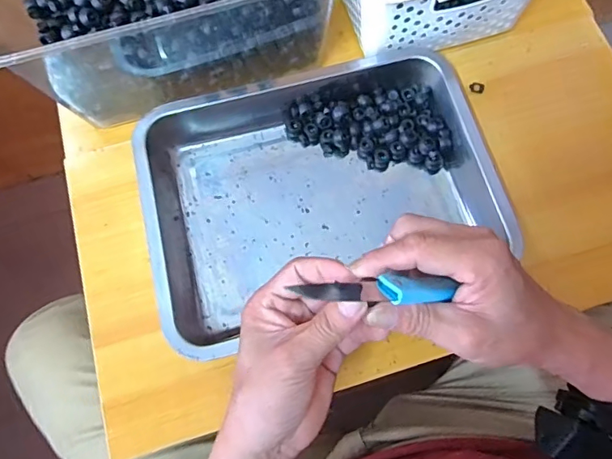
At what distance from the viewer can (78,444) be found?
1.591 feet

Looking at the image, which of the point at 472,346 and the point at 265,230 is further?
the point at 265,230

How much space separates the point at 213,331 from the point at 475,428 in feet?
0.827

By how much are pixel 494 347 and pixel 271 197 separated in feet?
0.875

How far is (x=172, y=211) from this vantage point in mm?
458

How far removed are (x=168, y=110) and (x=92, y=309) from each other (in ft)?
0.653

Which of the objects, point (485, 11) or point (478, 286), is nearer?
point (478, 286)

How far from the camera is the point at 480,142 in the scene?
436 mm

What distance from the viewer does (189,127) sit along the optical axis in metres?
0.495

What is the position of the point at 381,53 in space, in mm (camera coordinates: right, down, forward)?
(78, -181, 491)

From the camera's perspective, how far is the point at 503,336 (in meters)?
0.275

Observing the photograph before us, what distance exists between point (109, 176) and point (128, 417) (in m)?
0.231

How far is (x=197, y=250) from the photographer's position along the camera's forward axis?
46.4 cm

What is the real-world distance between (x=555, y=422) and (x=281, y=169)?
0.319m

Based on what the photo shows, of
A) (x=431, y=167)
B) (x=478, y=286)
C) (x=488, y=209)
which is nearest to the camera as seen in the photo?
(x=478, y=286)

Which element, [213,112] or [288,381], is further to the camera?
[213,112]

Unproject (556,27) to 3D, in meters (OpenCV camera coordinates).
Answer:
(0.280, -0.225, 0.527)

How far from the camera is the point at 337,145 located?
0.481 meters

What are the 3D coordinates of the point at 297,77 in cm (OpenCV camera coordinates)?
(-0.9, -16.1, 51.1)

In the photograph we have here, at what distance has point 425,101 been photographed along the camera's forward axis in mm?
489

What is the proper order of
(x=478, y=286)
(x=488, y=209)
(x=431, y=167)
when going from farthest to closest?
1. (x=431, y=167)
2. (x=488, y=209)
3. (x=478, y=286)

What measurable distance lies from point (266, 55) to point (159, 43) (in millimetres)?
99

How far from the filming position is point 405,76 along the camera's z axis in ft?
1.657
